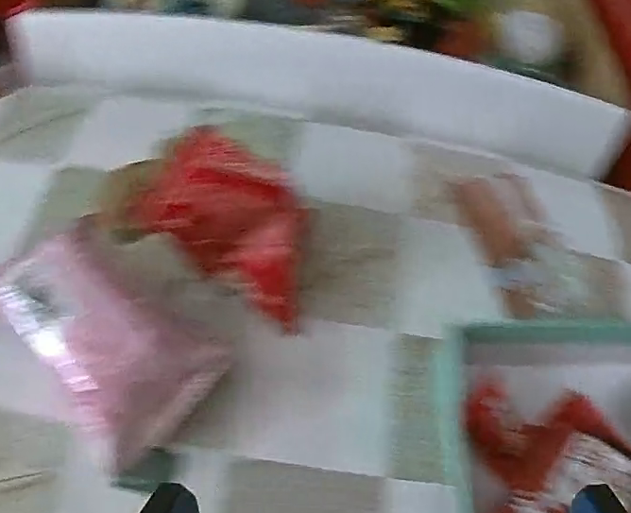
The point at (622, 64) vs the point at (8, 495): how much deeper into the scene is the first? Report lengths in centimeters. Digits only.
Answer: 22.4
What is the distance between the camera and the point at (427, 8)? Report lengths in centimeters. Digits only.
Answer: 46.7
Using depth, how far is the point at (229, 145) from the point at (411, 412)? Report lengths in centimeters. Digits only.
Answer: 13.3
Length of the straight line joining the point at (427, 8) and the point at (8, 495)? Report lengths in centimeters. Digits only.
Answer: 46.4
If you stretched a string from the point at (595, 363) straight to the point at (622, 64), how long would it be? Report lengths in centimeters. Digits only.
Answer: 29.4
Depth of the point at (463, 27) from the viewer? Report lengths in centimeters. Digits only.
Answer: 45.4
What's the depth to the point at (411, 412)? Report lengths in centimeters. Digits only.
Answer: 22.6
